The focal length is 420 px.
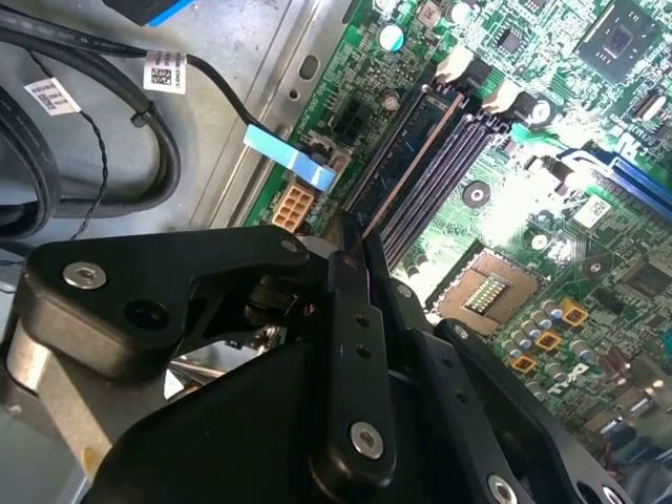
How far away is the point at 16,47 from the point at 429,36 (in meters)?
0.146

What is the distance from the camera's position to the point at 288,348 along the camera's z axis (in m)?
0.086

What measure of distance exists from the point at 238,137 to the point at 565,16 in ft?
0.425

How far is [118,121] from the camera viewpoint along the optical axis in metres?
0.168

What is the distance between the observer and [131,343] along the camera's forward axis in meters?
0.063

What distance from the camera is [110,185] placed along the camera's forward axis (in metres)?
0.181

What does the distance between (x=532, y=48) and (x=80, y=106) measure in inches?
6.78

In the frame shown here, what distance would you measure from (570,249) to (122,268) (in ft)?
0.620

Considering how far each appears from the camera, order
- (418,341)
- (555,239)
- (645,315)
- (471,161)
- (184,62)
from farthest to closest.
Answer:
(645,315)
(555,239)
(471,161)
(184,62)
(418,341)

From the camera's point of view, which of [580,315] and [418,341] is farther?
[580,315]

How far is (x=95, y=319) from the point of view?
0.207 feet

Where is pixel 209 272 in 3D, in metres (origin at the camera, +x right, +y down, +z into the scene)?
(-0.026, 0.004, 0.086)

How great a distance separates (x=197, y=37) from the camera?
0.156m

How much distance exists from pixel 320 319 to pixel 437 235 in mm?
104

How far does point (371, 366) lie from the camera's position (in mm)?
78

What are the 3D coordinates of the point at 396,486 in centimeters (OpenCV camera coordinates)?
(0.9, 3.6, 6.4)

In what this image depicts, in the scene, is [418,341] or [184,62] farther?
[184,62]

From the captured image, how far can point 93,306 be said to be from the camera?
2.55 inches

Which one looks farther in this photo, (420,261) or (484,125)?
(420,261)

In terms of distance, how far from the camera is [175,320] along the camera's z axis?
0.232ft

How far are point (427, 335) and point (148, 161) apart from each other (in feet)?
0.466

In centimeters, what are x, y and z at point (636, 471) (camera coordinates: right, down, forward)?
(14.5, 10.6, 19.8)

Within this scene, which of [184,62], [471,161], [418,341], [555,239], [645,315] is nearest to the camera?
[418,341]
